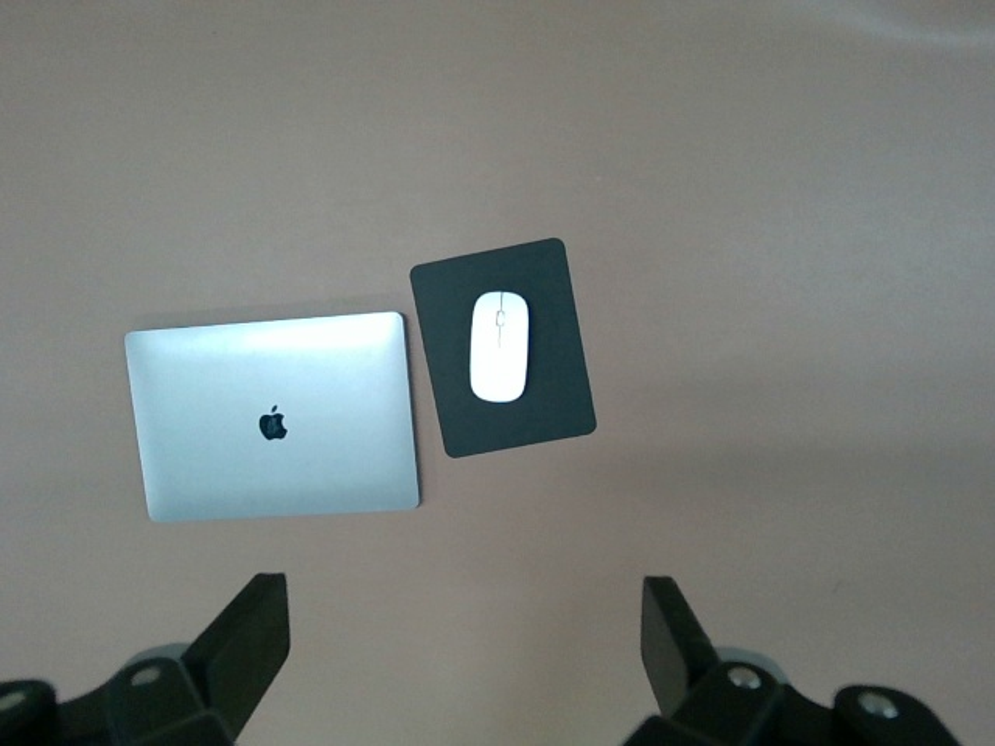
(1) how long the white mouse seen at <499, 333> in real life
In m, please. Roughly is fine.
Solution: Approx. 0.11 meters
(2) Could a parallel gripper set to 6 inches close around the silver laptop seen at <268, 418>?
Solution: No
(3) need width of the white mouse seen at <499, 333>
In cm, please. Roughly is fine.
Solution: Approx. 6 centimeters
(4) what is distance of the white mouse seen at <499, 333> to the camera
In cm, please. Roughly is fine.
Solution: Approx. 62 centimeters
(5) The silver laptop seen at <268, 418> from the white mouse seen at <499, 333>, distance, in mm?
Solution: Approx. 266 millimeters
